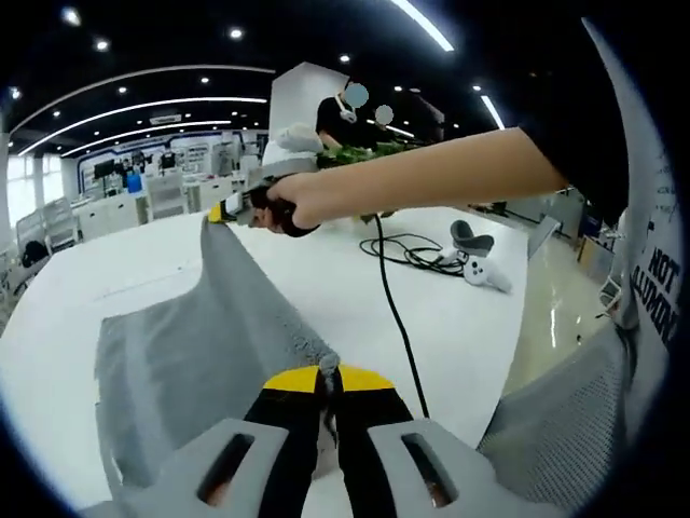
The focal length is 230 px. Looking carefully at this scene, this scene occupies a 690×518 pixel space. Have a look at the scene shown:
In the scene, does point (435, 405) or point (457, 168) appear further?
point (435, 405)

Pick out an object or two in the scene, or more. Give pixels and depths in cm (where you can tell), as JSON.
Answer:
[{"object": "grey towel", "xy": [183, 355], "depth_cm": 23.3}, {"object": "black cable", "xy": [387, 292]}, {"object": "white controller", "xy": [484, 270], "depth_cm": 46.9}, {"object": "grey mesh chair", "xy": [571, 421]}, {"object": "white table", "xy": [323, 270], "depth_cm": 49.6}]

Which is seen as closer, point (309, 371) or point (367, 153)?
point (309, 371)

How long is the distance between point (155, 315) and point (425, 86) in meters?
4.774

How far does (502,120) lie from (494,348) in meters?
5.709

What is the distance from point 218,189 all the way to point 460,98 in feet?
15.072

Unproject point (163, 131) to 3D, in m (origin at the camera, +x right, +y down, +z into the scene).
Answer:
(-4.566, -3.415, 3.841)

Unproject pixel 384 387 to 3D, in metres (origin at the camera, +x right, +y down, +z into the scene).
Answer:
(0.018, 0.051, 0.083)

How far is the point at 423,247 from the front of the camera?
0.666m

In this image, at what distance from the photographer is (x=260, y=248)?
22.75 inches

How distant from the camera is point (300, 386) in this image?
0.084 m

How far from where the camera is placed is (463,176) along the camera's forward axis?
6.68 inches

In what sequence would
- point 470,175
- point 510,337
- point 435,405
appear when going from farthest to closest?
point 510,337 > point 435,405 > point 470,175

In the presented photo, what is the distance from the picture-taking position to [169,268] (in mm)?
435

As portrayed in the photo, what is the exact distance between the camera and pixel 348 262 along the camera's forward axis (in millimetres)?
543

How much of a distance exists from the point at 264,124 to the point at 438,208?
18.161ft

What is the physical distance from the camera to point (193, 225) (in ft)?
2.437

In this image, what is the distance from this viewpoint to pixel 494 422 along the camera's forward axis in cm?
17.7
